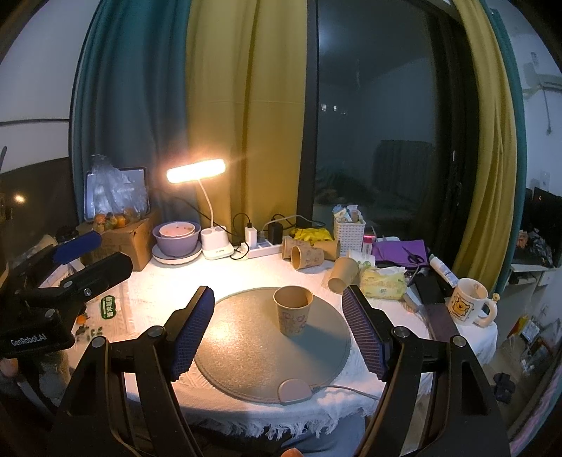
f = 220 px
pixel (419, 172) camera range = 95.8 cm
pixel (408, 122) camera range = 83.6 cm
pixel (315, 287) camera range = 55.1 cm
